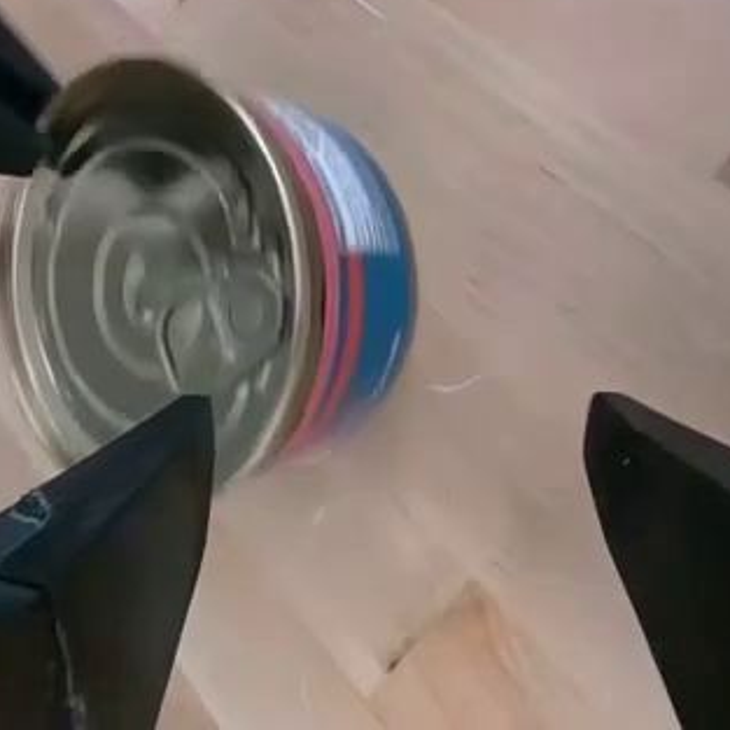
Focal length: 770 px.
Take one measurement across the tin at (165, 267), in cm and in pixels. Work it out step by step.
True span ≈ 8.7 cm
Edges: (2, 245), (415, 302)
Span in the image = √((415 - 2)² + (302 - 245)²) = 417 px
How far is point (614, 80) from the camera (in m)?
0.133
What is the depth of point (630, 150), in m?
0.132
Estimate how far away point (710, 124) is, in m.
0.125
